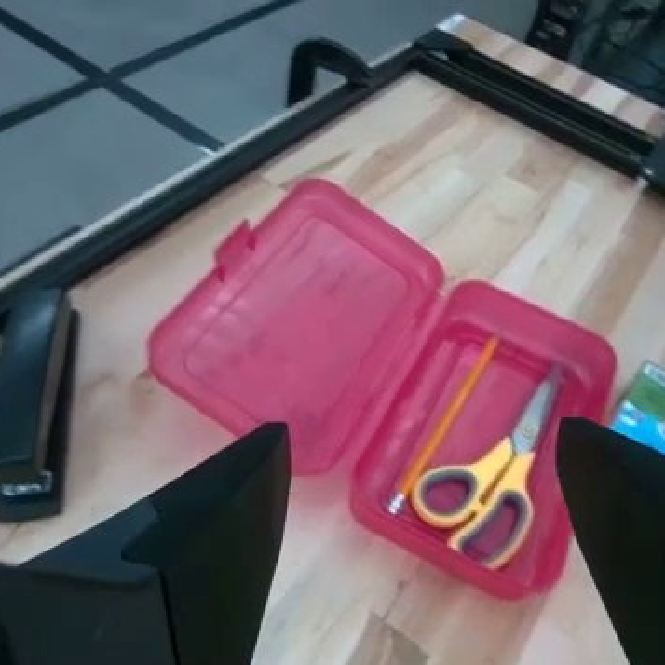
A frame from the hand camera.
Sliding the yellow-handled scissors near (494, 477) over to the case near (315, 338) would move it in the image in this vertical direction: up.
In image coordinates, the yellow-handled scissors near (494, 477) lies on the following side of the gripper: right.
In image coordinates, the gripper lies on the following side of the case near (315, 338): right.
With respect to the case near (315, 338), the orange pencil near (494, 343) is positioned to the right in the frame.
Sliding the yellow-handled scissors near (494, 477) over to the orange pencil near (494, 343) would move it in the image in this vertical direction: up.
